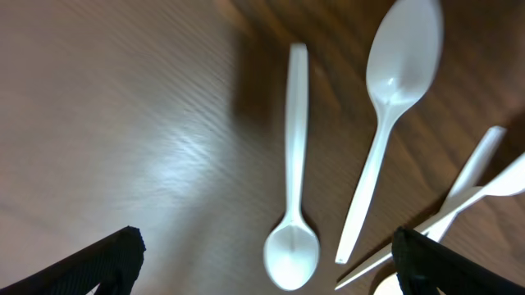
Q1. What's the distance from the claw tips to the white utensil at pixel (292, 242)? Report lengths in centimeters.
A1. 8.8 cm

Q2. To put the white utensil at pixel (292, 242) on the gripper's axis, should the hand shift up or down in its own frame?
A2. down

